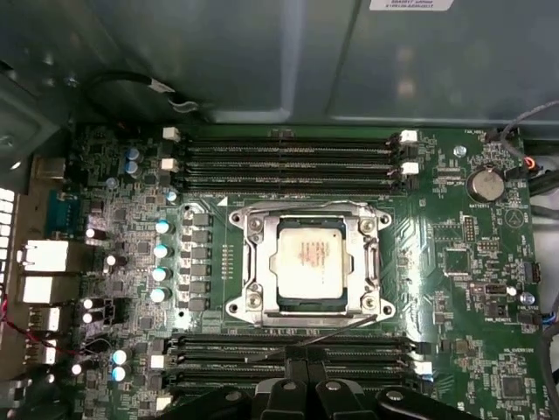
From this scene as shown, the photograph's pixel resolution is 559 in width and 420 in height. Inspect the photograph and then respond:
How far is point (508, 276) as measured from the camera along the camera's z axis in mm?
215

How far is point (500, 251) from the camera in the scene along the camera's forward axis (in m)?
0.218

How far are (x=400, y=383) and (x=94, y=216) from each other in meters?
0.212

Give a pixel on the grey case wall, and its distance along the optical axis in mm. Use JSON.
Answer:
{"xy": [219, 52], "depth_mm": 164}

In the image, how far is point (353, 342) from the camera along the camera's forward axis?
20.5cm

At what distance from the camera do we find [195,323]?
0.211m

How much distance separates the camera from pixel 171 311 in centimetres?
21.2

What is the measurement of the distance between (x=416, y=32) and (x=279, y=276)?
0.142m

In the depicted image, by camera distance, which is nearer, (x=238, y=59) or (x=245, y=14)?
(x=245, y=14)

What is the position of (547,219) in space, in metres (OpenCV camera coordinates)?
(0.186, 0.003, 0.237)

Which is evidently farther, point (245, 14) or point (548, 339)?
point (548, 339)

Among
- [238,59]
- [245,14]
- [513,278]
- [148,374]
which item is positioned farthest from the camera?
[513,278]

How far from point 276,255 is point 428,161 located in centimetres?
11.7

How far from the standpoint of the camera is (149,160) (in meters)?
0.228

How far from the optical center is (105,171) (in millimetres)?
226

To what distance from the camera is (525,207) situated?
222 millimetres

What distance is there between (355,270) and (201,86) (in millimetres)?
139

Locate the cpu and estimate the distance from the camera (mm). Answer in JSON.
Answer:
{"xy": [307, 263], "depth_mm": 209}

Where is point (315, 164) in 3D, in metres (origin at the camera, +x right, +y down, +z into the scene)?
(0.024, -0.033, 0.226)
